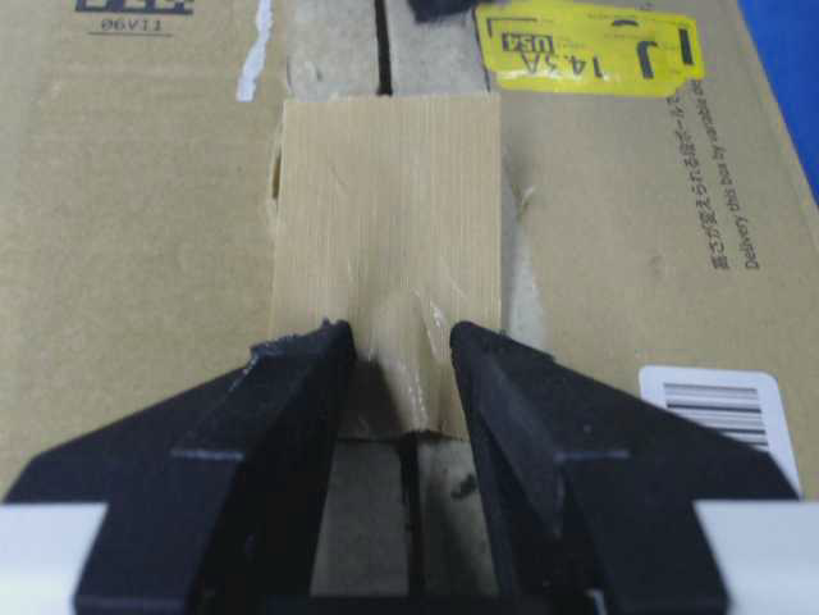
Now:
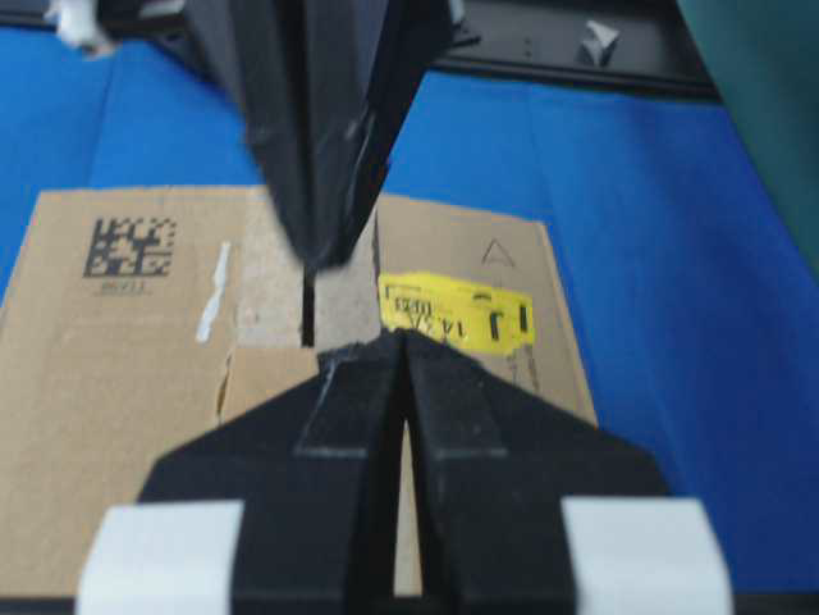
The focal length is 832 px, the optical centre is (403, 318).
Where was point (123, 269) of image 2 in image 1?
[130, 4]
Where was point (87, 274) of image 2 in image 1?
[81, 7]
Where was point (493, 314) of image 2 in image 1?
[642, 44]
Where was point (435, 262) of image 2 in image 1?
out of view
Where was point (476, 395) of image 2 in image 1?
on the gripper
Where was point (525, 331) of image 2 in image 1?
[690, 63]
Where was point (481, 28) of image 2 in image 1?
out of view
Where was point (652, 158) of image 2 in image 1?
out of view
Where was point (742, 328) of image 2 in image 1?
out of view
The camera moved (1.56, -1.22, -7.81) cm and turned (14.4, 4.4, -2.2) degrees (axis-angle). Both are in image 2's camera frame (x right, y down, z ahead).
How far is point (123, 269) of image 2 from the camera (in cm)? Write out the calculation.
In image 1: (130, 4)
Lens distortion: small
With the camera's turn undone = (130, 4) rotated by (-14.4, -4.4, 2.2) degrees = (84, 210)
Parallax in y = 210 - 269 = -59 px
Pixels from centre = 210 - 318 = -108 px
Depth = (focal length * move down - pixels from centre * move ahead) / parallax = (832 * (-1.22) - (-108) * (-7.81)) / (-59) = (-1015.04 - 843.48) / (-59) = -1858.52 / (-59) = 31.5 cm
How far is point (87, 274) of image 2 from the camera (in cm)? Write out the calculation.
In image 1: (81, 7)
Lens distortion: small
With the camera's turn undone = (81, 7) rotated by (-14.4, -4.4, 2.2) degrees = (35, 211)
Parallax in y = 211 - 274 = -63 px
Pixels from centre = 211 - 318 = -107 px
Depth = (focal length * move down - pixels from centre * move ahead) / parallax = (832 * (-1.22) - (-107) * (-7.81)) / (-63) = (-1015.04 - 835.67) / (-63) = -1850.71 / (-63) = 29.4 cm
